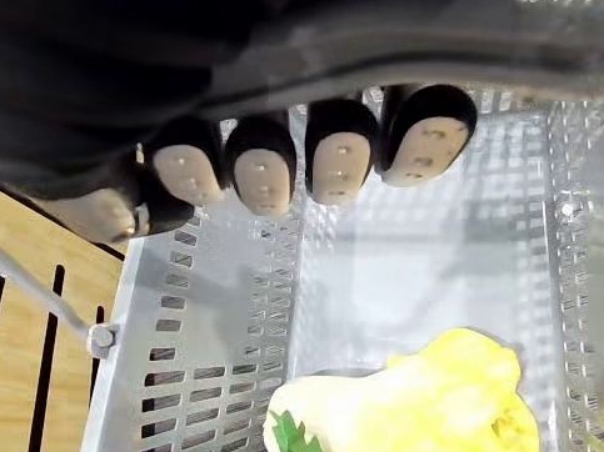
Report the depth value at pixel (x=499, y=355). The camera is 26.3 cm from pixel (x=499, y=355).
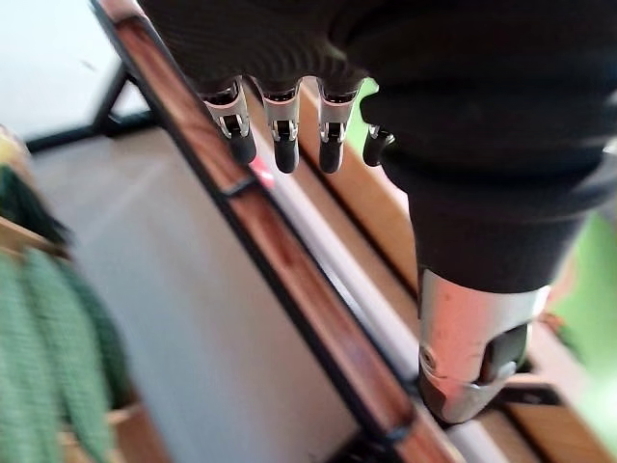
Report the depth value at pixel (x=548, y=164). The camera is 5.4 cm from pixel (x=548, y=164).
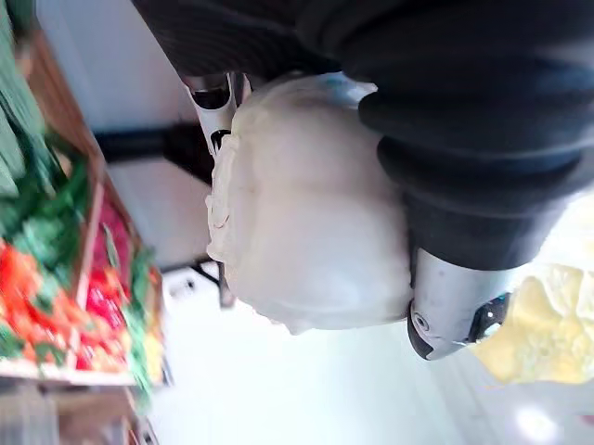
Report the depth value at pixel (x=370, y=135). The camera is 11.0 cm from pixel (x=370, y=135).
